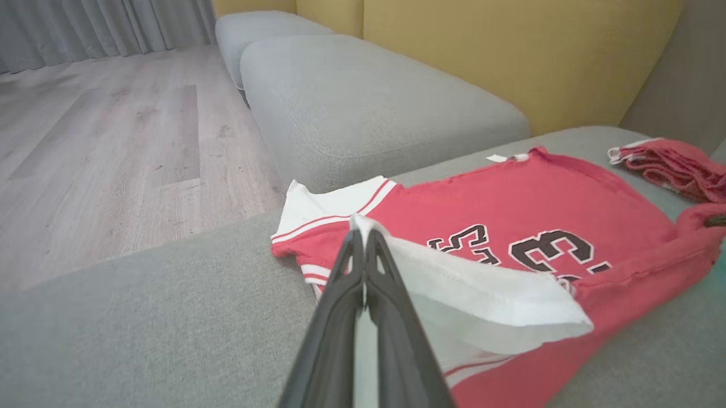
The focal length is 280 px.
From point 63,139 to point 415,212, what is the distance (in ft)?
5.78

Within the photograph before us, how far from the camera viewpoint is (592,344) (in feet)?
0.64

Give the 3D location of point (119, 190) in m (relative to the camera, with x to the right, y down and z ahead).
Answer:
(-0.853, -0.092, 0.948)

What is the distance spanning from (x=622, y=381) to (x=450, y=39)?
99.1cm

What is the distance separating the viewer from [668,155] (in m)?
0.34

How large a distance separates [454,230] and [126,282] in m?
0.32

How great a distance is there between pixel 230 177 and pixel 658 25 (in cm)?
125.6

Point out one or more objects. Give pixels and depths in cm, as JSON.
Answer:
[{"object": "yellow backrest", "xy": [510, 50], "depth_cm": 71.1}]

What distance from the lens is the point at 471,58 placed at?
82.8cm

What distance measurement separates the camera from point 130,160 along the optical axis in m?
1.09

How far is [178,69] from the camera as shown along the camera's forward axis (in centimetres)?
207.0

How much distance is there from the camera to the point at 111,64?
2.23 meters

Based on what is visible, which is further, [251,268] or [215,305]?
[251,268]

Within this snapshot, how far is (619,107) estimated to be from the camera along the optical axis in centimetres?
69.1

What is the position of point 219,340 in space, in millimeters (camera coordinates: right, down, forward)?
(-106, 93, 204)

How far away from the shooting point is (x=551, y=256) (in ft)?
0.84

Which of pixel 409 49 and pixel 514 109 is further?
pixel 409 49

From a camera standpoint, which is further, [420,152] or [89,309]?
[420,152]
